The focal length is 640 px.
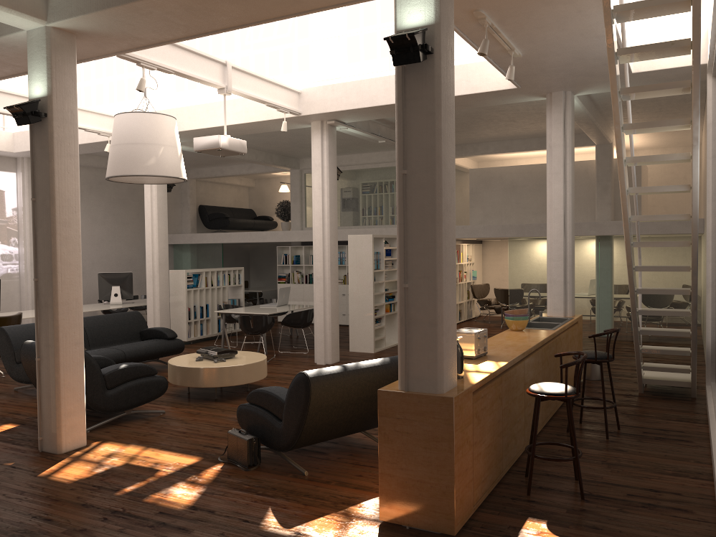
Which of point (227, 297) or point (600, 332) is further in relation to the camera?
point (227, 297)

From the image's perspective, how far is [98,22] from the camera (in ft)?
23.8

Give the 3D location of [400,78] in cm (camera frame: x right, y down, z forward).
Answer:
(36, -159, 532)

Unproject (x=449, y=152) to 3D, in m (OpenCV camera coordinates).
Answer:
(0.77, -0.98, 5.37)

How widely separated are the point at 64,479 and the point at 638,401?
7.94 meters

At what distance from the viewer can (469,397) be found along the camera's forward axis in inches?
217

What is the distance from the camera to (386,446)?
17.9 feet

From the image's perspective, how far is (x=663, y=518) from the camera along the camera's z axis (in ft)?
18.1

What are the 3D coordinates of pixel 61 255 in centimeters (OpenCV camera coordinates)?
(-350, -16, 750)

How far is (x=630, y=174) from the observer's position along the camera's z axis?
1671 centimetres

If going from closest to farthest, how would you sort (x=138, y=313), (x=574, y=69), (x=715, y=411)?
1. (x=715, y=411)
2. (x=574, y=69)
3. (x=138, y=313)

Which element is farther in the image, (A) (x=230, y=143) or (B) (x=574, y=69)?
(A) (x=230, y=143)

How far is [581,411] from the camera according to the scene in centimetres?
847

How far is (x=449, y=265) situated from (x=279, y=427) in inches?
110

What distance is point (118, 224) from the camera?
2065 centimetres

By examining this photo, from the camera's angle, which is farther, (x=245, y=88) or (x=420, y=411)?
(x=245, y=88)

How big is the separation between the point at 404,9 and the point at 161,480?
5.15 metres

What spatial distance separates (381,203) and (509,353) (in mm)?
12842

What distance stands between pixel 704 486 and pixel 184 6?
23.8ft

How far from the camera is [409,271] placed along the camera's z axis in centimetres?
534

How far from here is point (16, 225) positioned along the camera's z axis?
17.5 metres

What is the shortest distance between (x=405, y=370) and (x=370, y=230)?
1348cm

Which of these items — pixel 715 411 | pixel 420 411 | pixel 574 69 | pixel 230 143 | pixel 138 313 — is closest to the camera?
pixel 420 411
